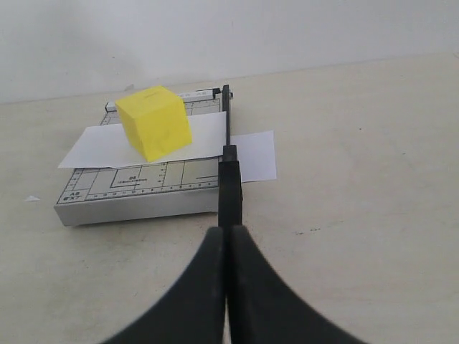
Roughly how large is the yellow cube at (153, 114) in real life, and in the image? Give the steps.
Actual size ≈ 8.1 cm
Edges: (144, 90), (168, 153)
Apparent size = √((168 - 144)² + (153 - 90)²) = 67 px
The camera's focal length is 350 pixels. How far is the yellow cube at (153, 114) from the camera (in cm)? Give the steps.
Distance from the camera = focal length · actual size / apparent size = 350 · 8.1 / 67 = 42.3 cm
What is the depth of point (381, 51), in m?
0.634
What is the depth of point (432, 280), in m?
0.291
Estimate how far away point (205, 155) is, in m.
0.410
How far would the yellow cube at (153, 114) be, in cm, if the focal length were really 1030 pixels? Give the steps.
Distance from the camera = focal length · actual size / apparent size = 1030 · 8.1 / 67 = 124.5 cm
